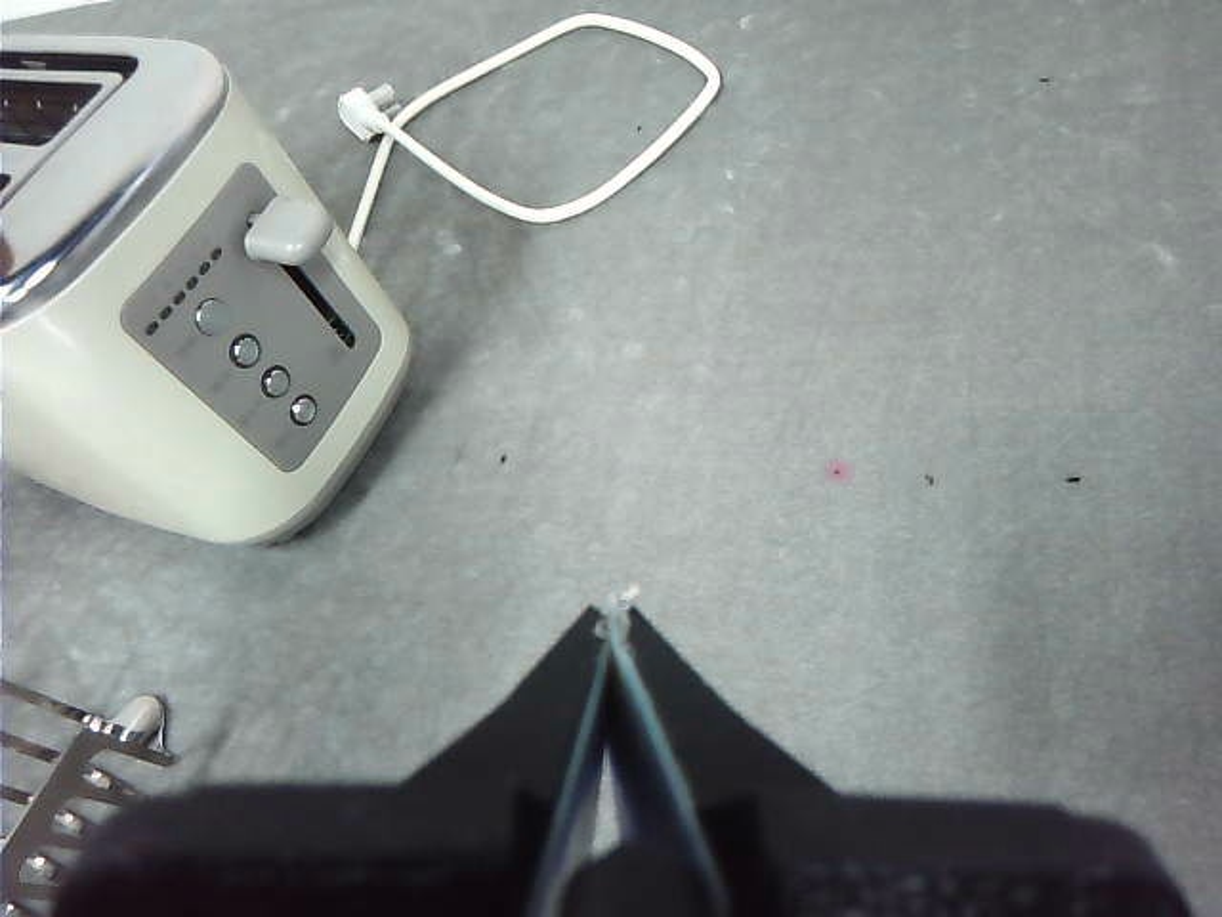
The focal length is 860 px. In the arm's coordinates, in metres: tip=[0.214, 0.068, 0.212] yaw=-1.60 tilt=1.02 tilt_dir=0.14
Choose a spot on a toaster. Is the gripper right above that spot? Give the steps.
Toaster: pixel (205, 352)
Going straight down, the gripper lands at: (777, 874)
Gap right in the image ~ -0.188 m
Gap up in the image ~ 0.168 m
Image right, in the arm's axes = (cos(yaw), sin(yaw)) = (cos(-1.60), sin(-1.60)) = (-0.029, -1.000)
Image up, in the arm's axes = (-sin(yaw), cos(yaw)) = (1.000, -0.029)
Move = gap right * image right + gap up * image up = -0.188 * (-0.029, -1.000) + 0.168 * (1.000, -0.029) = (0.173, 0.183) m
Target = tip + move = (0.214, 0.068) + (0.173, 0.183) = (0.387, 0.251) m
Distance to move = sqrt(0.173**2 + 0.183**2) = 0.252 m
Lined up (within 0.02 m)? 0.252 >= 0.02, so no
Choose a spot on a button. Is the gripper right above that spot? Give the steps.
Button: pixel (277, 377)
Going straight down, the gripper lands at: (777, 874)
Gap right in the image ~ -0.181 m
Gap up in the image ~ 0.181 m
Image right, in the arm's axes = (cos(yaw), sin(yaw)) = (cos(-1.60), sin(-1.60)) = (-0.029, -1.000)
Image up, in the arm's axes = (-sin(yaw), cos(yaw)) = (1.000, -0.029)
Move = gap right * image right + gap up * image up = -0.181 * (-0.029, -1.000) + 0.181 * (1.000, -0.029) = (0.186, 0.176) m
Target = tip + move = (0.214, 0.068) + (0.186, 0.176) = (0.400, 0.244) m
Distance to move = sqrt(0.186**2 + 0.176**2) = 0.256 m
Lined up (within 0.02 m)? 0.256 >= 0.02, so no
